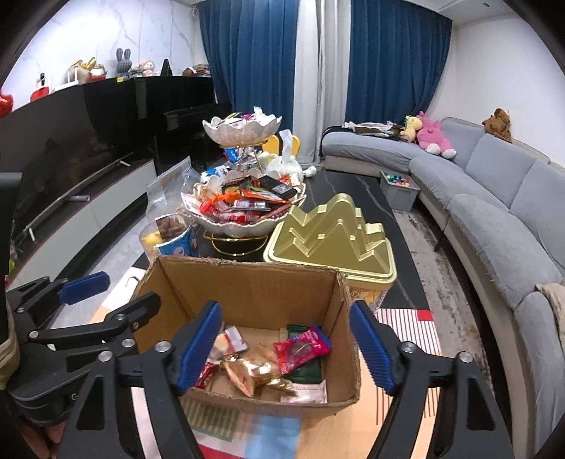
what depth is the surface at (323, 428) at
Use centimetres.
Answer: 20.7 centimetres
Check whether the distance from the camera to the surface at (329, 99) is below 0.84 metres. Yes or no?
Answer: No
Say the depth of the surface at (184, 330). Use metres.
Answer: 0.089 metres
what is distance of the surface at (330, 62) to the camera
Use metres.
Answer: 1.729 metres
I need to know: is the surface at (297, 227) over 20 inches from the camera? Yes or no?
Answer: No
